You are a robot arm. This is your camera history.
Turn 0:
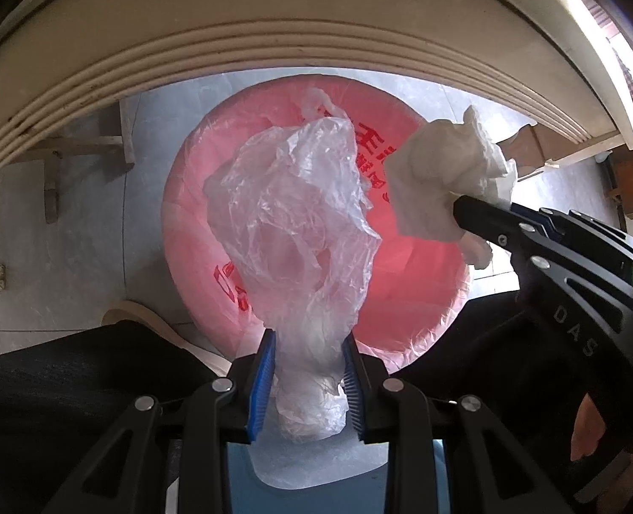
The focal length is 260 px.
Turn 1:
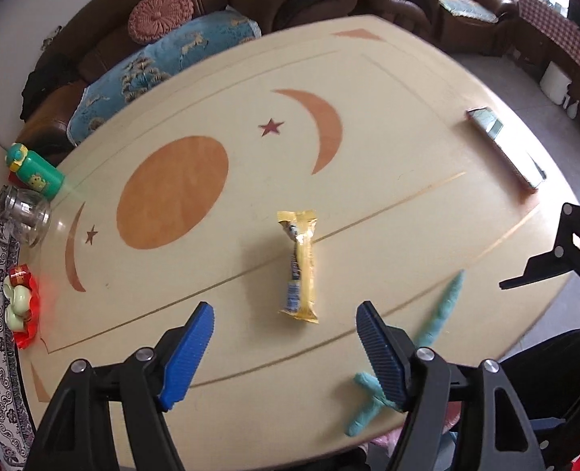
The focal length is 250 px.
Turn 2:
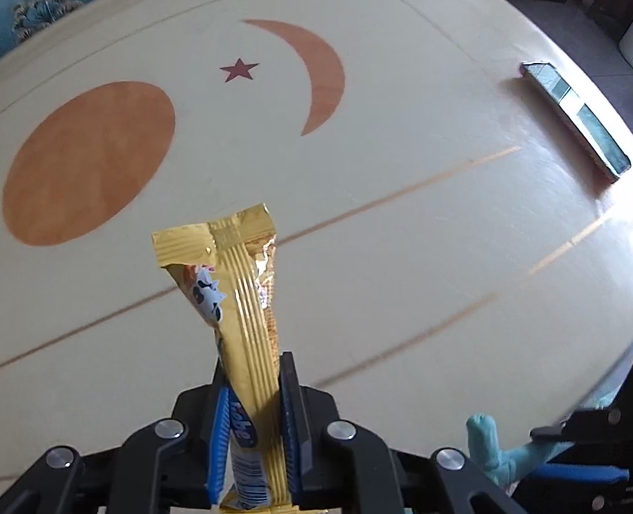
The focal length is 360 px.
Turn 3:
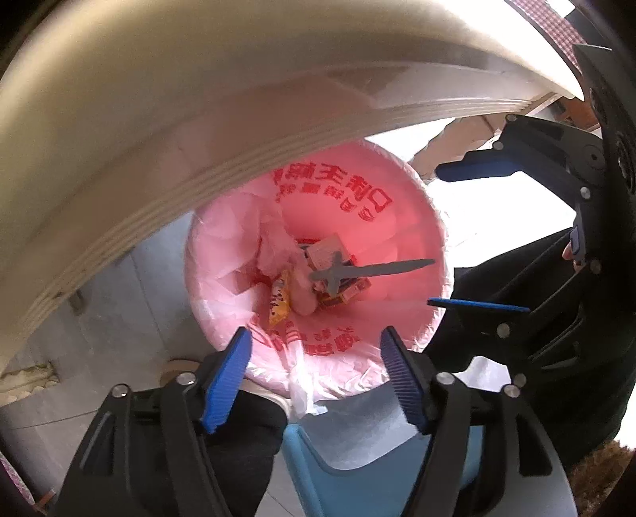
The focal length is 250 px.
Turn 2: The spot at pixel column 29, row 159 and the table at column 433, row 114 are 415 millimetres apart.
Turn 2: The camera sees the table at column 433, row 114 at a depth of 297 millimetres.
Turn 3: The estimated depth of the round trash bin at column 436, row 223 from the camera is 234 millimetres.
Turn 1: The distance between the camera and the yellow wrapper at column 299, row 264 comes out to 224 millimetres.
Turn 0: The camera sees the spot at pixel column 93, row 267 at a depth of 368 millimetres.
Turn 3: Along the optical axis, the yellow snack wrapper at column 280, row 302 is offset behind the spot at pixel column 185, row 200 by 218 millimetres.
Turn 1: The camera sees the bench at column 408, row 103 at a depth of 320 millimetres.
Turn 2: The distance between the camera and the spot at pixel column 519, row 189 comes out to 273 millimetres.
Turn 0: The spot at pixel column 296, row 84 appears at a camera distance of 188 millimetres.
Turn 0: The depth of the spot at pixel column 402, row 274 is 282 millimetres.
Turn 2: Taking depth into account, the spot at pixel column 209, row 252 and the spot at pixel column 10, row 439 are 282 millimetres apart.
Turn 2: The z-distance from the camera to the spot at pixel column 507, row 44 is 351 millimetres.
